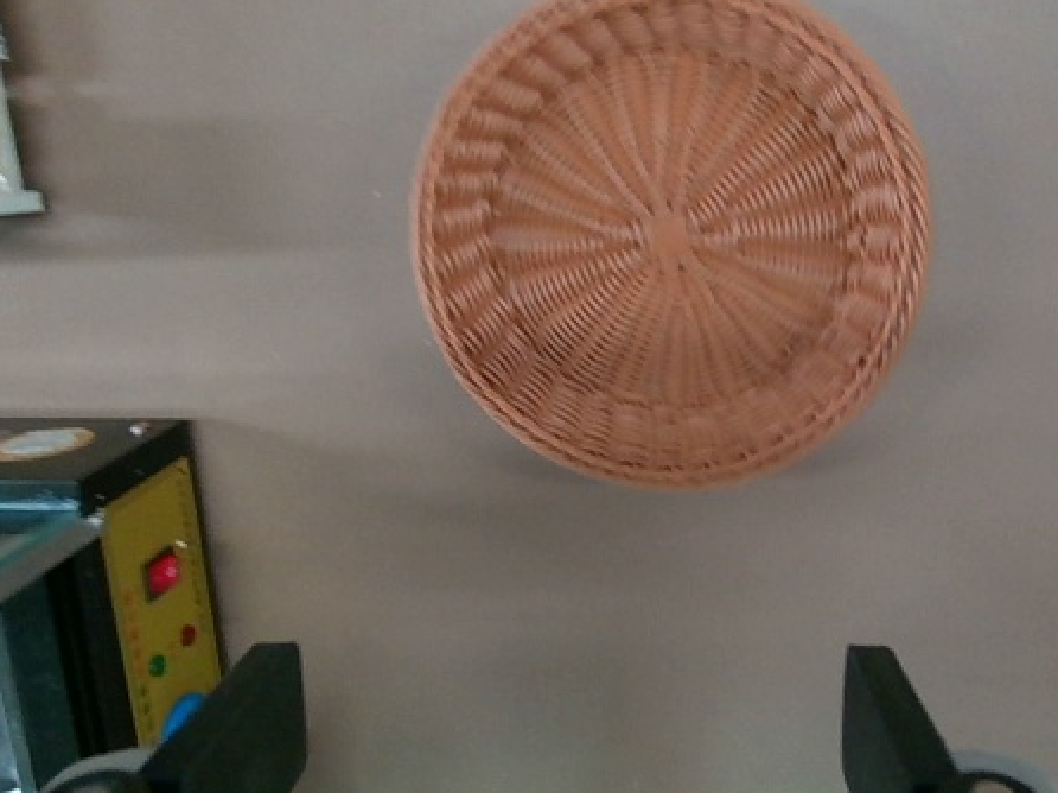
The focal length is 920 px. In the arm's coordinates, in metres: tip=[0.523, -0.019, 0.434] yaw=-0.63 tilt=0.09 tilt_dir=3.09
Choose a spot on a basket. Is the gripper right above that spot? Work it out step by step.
Basket: at (674, 224)
Where the gripper would land: (673, 305)
Gap right in the picture ≈ 0.001 m
Gap up in the picture ≈ 0.050 m
Picture right, in the arm's axes = (cos(yaw), sin(yaw)) = (cos(-0.63), sin(-0.63)) = (0.808, -0.589)
Picture up, in the arm's axes = (-sin(yaw), cos(yaw)) = (0.589, 0.808)
Move = gap right × picture right + gap up × picture up = 0.001 × (0.808, -0.589) + 0.050 × (0.589, 0.808) = (0.030, 0.040) m
New position = tip + move = (0.523, -0.019) + (0.030, 0.040) = (0.553, 0.021) m
Distance to move = √(0.030² + 0.040²) = 0.050 m
Lined up (within 0.02 m)? 0.050 ≥ 0.02, so no
